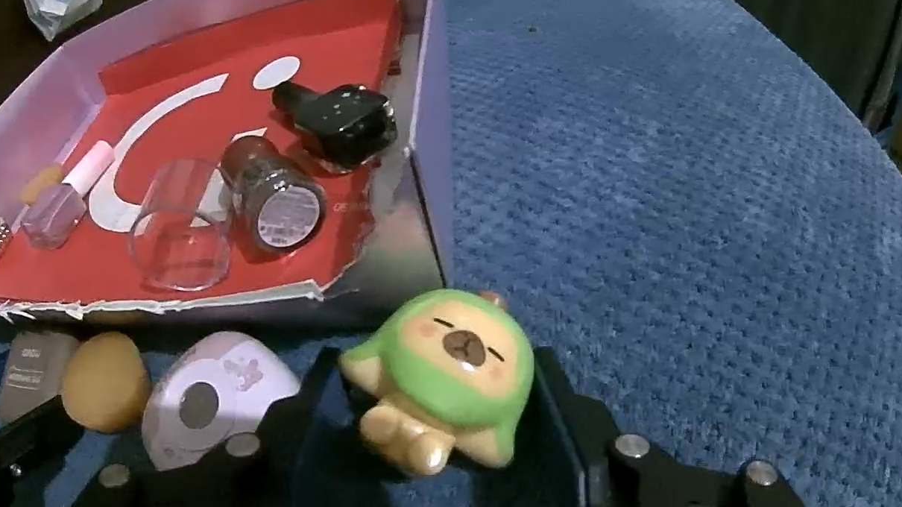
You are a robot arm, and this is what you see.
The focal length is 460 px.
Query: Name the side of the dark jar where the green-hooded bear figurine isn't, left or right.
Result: Left.
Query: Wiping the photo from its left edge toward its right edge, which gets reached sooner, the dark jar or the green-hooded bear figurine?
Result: The dark jar.
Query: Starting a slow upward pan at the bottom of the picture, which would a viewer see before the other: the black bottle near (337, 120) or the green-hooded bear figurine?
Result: The green-hooded bear figurine.
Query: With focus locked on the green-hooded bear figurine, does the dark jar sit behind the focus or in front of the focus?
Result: Behind the focus.
